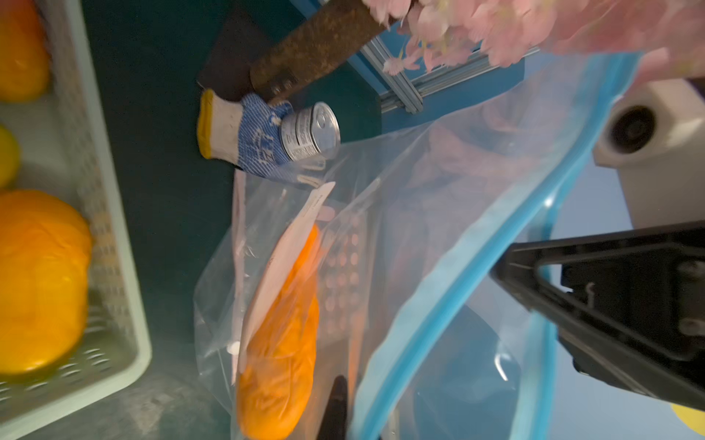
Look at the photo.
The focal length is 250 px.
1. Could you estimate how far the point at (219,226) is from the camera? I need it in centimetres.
29.6 centimetres
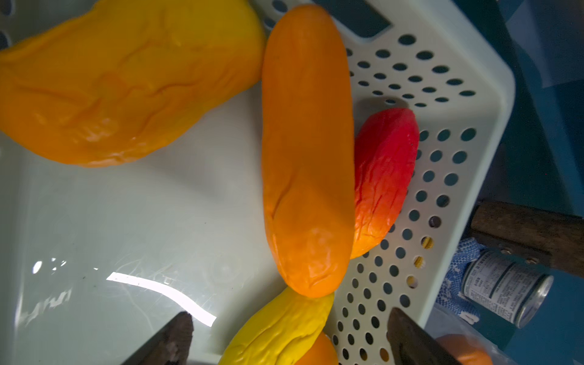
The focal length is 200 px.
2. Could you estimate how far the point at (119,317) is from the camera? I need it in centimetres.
14.1 centimetres
